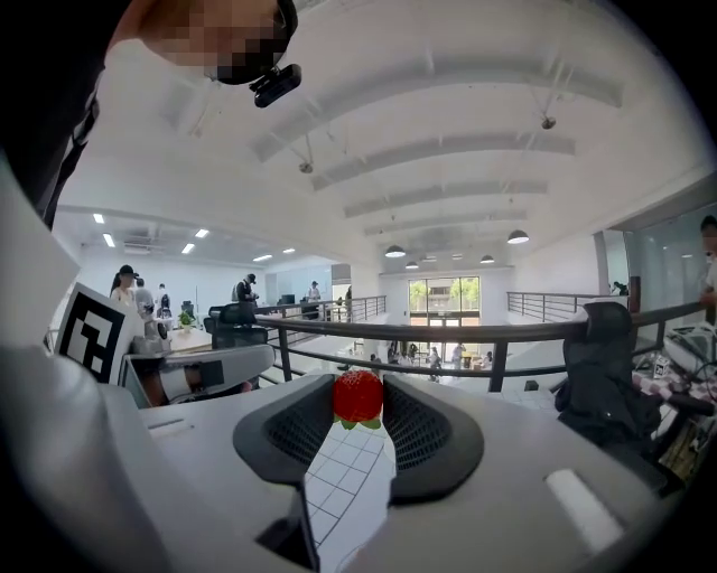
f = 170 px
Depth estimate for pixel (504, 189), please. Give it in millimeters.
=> Estimated at 2967mm.
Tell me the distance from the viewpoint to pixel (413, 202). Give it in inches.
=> Roughly 157.8in.
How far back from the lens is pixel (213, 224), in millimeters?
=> About 1861mm.
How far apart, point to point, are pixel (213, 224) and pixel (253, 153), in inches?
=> Around 53.1in.
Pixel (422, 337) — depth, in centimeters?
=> Close to 77.1cm.
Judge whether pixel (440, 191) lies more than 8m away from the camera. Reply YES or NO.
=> NO.
